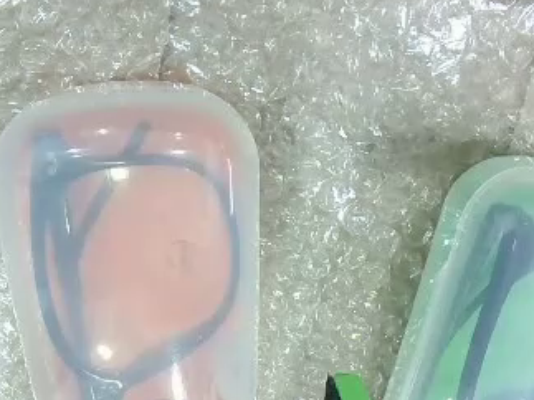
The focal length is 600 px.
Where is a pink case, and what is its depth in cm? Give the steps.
Pixel: (139, 324)
Endpoints: (22, 337), (257, 337)
Apparent size = 257 - 22 = 235 px
Physical size ≈ 6.9 cm
Distance = focal length * physical size / apparent size = 600 * 6.9 / 235 = 17.6 cm
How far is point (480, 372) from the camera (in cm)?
15.2
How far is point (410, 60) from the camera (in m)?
0.145
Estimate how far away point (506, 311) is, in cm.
14.6
